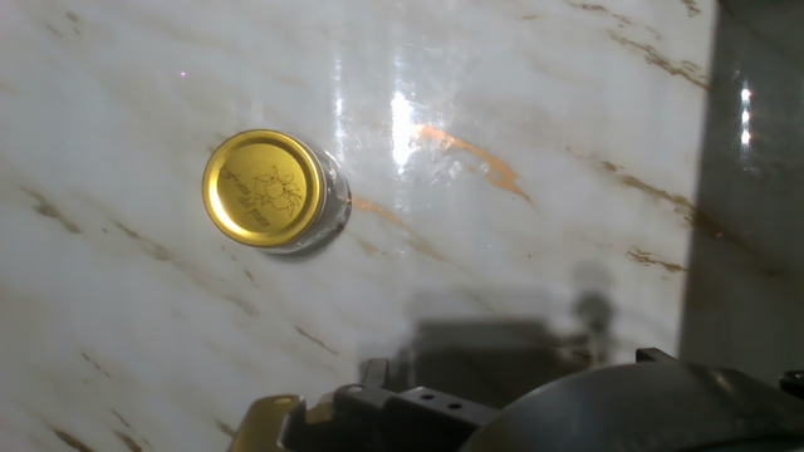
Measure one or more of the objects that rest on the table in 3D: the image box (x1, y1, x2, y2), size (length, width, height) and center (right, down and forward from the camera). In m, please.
glass jar with gold lid: [204, 131, 350, 254], [0.078, 0.068, 0.091], [-0.077, -0.022, 0.383] m

